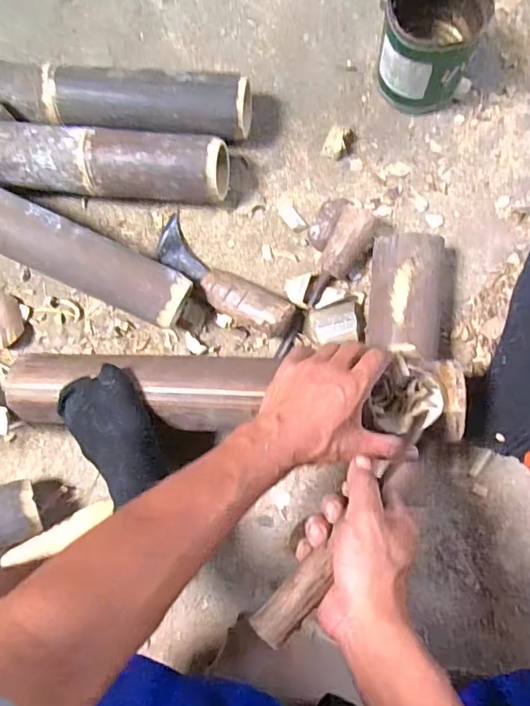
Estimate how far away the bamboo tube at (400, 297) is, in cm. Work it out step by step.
Endpoints: (416, 232), (407, 355)
Physical span ≈ 13.9 cm
Apparent span = √((416 - 407)² + (355 - 232)²) = 123 px
Focal length ≈ 490 px
Distance = focal length × physical span / apparent span = 490 × 13.9 / 123 = 55.4 cm
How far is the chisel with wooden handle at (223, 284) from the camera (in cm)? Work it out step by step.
Endpoints: (160, 236), (286, 332)
Physical span ≈ 18.7 cm
Apparent span = √((286 - 160)² + (332 - 236)²) = 158 px
Distance = focal length × physical span / apparent span = 490 × 18.7 / 158 = 58.0 cm
